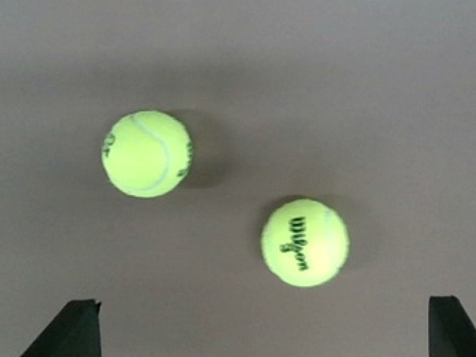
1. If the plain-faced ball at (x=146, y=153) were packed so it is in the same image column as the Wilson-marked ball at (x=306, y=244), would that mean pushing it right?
yes
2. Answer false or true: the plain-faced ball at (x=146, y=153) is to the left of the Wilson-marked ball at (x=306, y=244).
true
